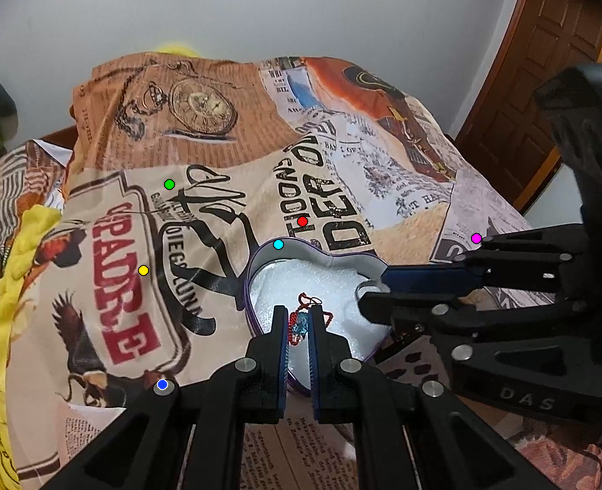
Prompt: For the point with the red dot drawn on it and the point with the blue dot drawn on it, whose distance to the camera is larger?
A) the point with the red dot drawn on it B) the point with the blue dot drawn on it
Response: A)

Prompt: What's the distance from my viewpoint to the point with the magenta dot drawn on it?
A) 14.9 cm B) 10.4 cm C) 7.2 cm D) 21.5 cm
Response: D)

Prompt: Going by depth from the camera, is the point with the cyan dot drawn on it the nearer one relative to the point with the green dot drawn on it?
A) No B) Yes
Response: B)

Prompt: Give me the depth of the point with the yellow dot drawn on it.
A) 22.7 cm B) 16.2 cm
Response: B)

